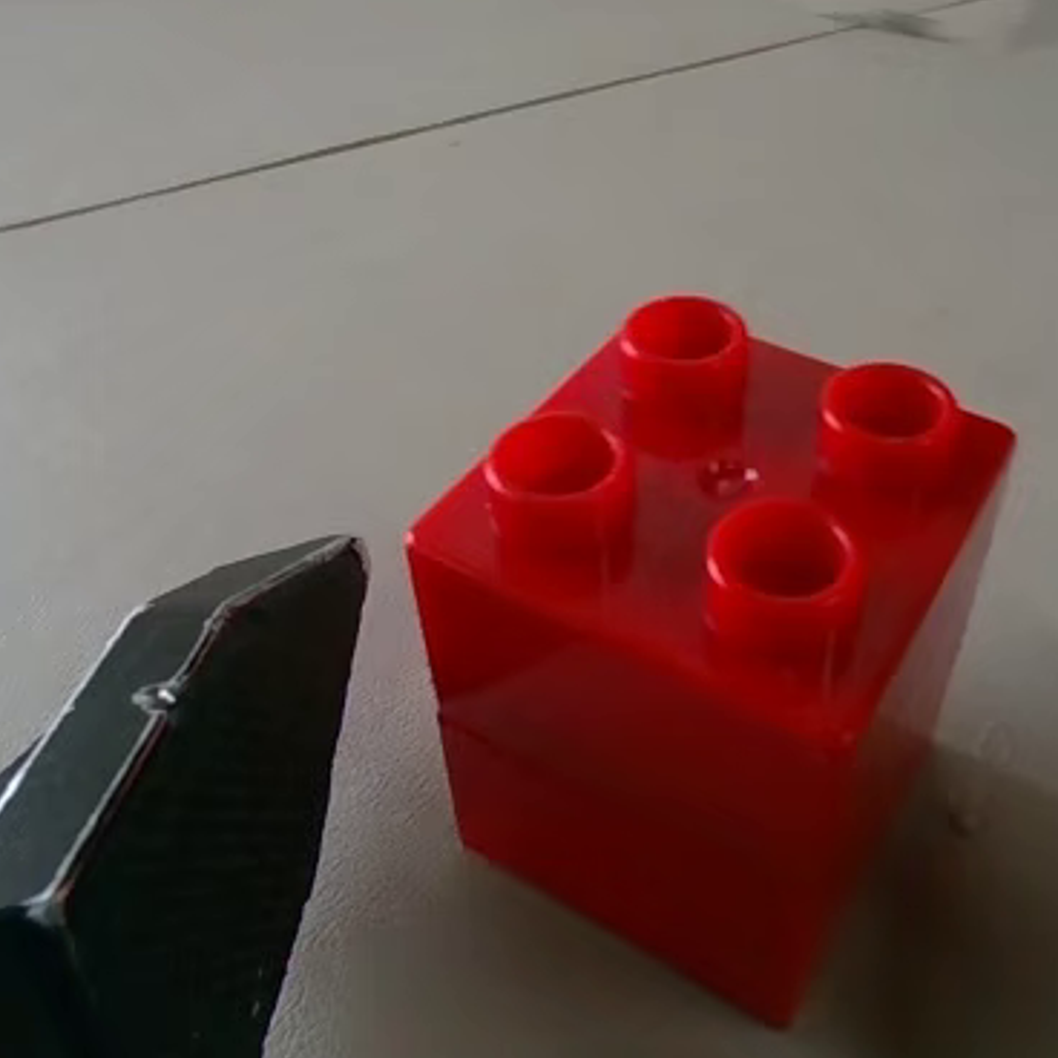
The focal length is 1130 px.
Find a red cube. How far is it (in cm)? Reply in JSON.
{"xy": [694, 582], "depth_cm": 7.8}
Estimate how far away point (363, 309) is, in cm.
16.1
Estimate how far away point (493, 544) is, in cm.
8.0
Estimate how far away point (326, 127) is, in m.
0.206
